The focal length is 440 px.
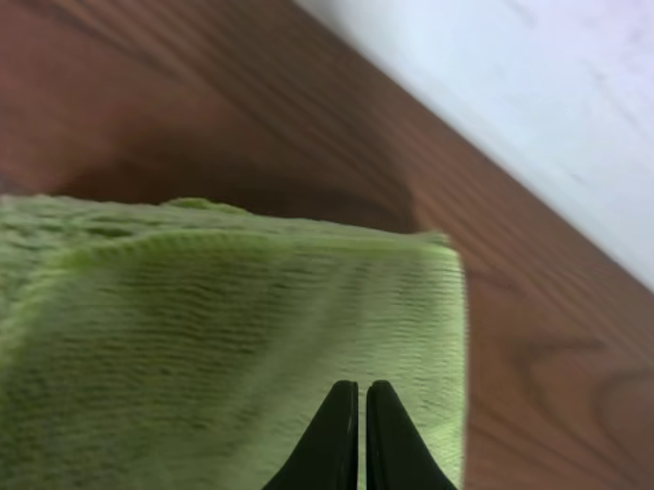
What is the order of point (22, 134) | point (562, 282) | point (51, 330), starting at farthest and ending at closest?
point (562, 282)
point (22, 134)
point (51, 330)

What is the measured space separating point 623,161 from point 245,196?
9.37 inches

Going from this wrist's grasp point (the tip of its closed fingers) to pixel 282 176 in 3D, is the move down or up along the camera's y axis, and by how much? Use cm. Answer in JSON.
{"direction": "up", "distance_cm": 6.4}

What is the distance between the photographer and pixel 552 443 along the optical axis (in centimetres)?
27.6

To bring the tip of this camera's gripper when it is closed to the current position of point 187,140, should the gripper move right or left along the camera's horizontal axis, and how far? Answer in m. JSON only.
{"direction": "left", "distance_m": 0.060}

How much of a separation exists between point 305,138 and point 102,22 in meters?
0.088

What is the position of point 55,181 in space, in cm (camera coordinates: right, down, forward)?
(-9.1, -2.1, 15.5)

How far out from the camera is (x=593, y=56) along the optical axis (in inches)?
8.34

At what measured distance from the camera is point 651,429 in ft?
1.112

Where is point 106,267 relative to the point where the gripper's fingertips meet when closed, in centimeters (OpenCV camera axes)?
(-6.3, -2.8, 2.3)

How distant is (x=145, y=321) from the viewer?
0.123 metres

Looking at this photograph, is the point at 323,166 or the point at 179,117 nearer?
the point at 179,117

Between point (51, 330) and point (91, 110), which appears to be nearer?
point (51, 330)

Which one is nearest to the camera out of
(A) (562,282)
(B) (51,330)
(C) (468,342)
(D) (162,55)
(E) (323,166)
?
(B) (51,330)

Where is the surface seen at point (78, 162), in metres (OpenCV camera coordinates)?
(-0.086, -0.029, 0.159)

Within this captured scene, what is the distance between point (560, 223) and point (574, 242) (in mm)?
20

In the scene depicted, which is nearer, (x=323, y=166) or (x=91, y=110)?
(x=91, y=110)

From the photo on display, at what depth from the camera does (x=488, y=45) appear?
0.226 m

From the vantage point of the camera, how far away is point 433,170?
0.793 feet

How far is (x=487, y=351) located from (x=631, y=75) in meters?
0.166

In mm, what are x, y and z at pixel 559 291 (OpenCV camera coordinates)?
(159, 32, 291)

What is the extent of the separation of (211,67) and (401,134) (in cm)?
9.9

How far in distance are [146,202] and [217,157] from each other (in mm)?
33

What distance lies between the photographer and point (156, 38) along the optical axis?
0.175 meters

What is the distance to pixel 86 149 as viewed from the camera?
161mm

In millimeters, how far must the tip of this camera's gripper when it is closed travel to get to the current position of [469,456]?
183

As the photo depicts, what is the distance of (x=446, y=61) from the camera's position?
24.1 centimetres
